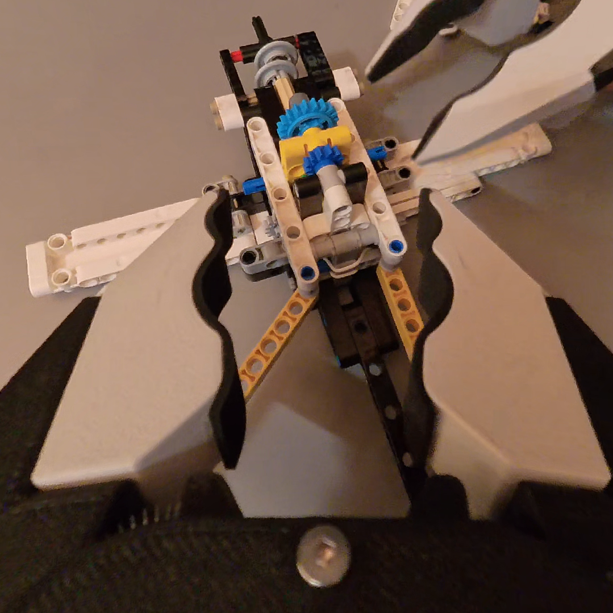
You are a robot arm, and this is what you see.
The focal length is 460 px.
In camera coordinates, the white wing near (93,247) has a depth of 19.6 cm.
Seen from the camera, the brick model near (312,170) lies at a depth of 14.8 cm.
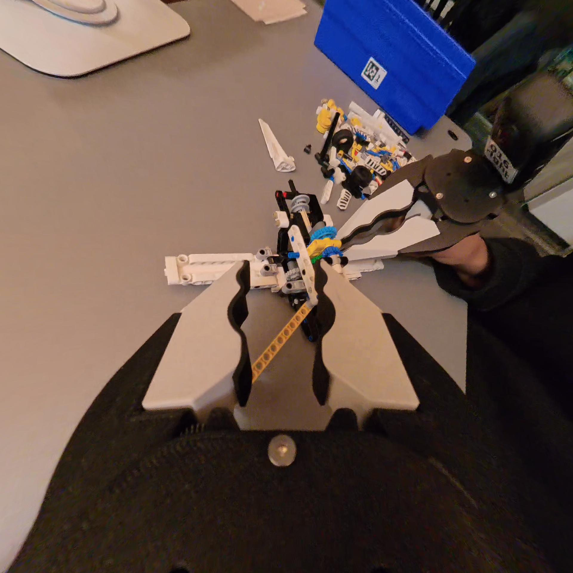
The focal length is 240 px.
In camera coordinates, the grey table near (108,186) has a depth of 20.4 cm.
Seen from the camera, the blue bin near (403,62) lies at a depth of 41.4 cm.
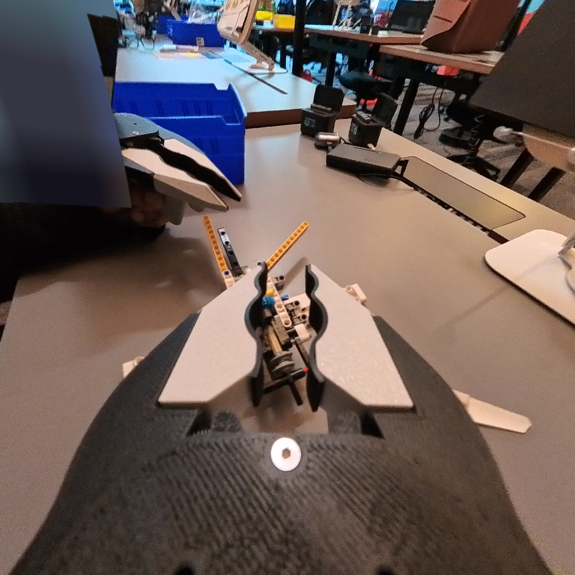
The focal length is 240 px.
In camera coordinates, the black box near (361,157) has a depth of 45.5 cm.
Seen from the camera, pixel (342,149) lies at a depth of 48.0 cm.
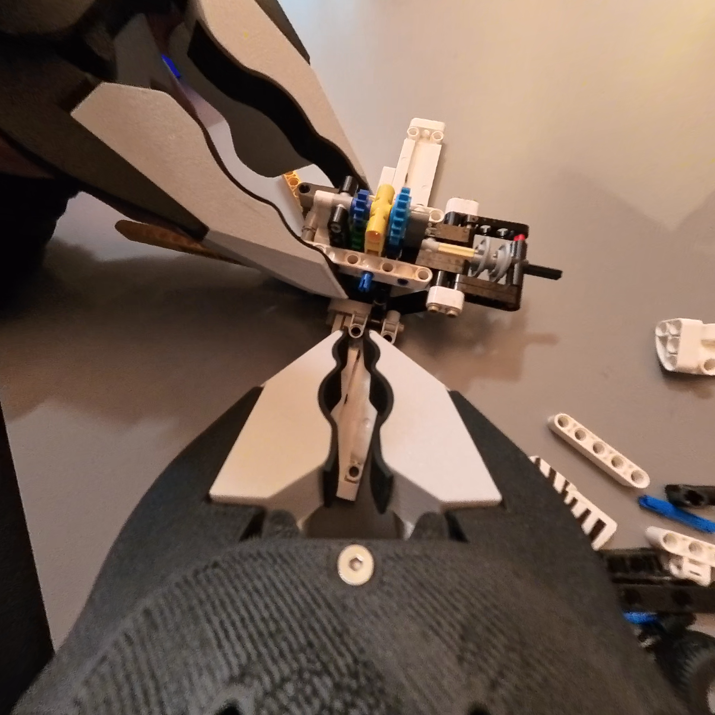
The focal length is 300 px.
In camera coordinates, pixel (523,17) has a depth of 23.2 cm.
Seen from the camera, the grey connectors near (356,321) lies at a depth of 15.8 cm.
